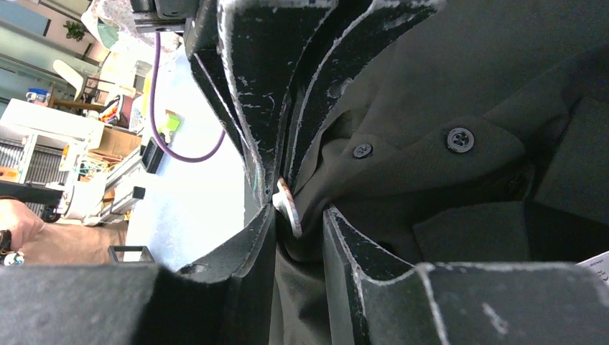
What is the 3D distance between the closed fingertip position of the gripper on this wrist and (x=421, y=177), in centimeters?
7.2

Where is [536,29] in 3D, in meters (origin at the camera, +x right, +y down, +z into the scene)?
(0.177, -0.109, 0.233)

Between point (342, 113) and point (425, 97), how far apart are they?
0.305 ft

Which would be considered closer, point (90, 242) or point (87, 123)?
point (90, 242)

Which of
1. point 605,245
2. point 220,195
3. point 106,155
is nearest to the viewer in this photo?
point 605,245

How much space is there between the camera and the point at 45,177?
3.031 m

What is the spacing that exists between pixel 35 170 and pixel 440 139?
3.899m

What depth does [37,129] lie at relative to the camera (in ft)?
9.356

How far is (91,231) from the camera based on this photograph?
2.773 ft

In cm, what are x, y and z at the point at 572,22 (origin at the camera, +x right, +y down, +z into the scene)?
(19.1, -10.7, 21.8)

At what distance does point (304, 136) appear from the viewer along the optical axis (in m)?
0.120

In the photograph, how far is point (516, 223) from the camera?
0.189 meters

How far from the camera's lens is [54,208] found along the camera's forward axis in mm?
856

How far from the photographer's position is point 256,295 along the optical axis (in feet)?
0.257

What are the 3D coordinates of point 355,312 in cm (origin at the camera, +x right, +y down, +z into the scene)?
(1.0, 2.7, 5.9)

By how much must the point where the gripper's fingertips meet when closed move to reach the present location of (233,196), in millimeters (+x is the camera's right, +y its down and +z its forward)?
(-101, 17, 313)

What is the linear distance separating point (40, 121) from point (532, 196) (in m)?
3.756

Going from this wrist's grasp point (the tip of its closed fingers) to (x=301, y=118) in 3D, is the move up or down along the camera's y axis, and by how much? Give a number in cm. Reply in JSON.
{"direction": "up", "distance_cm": 3.6}

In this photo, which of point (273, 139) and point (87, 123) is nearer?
point (273, 139)

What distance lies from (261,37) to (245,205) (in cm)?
38.0

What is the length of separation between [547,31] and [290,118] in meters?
0.235

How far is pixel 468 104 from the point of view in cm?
25.5

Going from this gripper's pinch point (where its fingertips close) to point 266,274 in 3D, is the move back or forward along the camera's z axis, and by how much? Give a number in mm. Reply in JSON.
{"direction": "back", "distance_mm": 49}

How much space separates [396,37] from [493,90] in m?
0.203

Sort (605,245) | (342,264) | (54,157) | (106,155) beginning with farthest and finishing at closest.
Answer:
(54,157)
(106,155)
(605,245)
(342,264)

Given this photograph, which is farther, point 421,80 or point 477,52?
point 421,80

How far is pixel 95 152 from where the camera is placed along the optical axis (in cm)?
287.4
